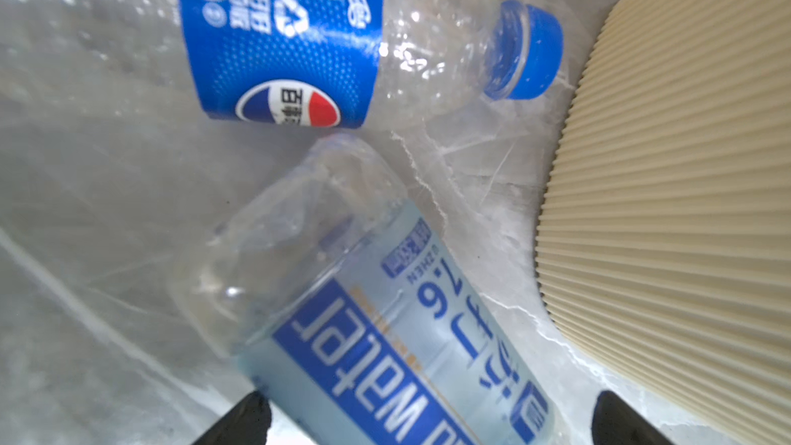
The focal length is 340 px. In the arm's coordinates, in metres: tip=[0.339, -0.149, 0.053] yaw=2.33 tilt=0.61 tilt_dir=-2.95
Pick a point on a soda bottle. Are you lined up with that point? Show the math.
Soda bottle: at (397, 373)
Where the gripper would land, going straight down: (426, 417)
Gap right in the picture ≈ -0.012 m
Gap up in the picture ≈ 0.018 m
Picture right, in the arm's axes = (cos(yaw), sin(yaw)) = (cos(2.33), sin(2.33)) = (-0.688, 0.725)
Picture up, in the arm's axes = (-sin(yaw), cos(yaw)) = (-0.725, -0.688)
Move = gap right × picture right + gap up × picture up = -0.012 × (-0.688, 0.725) + 0.018 × (-0.725, -0.688) = (-0.005, -0.021) m
Goal = tip + move = (0.339, -0.149) + (-0.005, -0.021) = (0.334, -0.170) m
Length of the move = √((-0.005)² + (-0.021)²) = 0.022 m
Lined up (within 0.02 m)? 0.022 ≥ 0.02, so no
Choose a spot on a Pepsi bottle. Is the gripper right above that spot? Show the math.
Pepsi bottle: at (283, 23)
Where the gripper would land, going straight down: (426, 417)
Gap right in the picture ≈ -0.037 m
Gap up in the picture ≈ 0.092 m
Picture right, in the arm's axes = (cos(yaw), sin(yaw)) = (cos(2.33), sin(2.33)) = (-0.688, 0.725)
Picture up, in the arm's axes = (-sin(yaw), cos(yaw)) = (-0.725, -0.688)
Move = gap right × picture right + gap up × picture up = -0.037 × (-0.688, 0.725) + 0.092 × (-0.725, -0.688) = (-0.041, -0.090) m
Goal = tip + move = (0.339, -0.149) + (-0.041, -0.090) = (0.298, -0.239) m
Length of the move = √((-0.041)² + (-0.090)²) = 0.099 m
Lined up (within 0.02 m)? 0.099 ≥ 0.02, so no
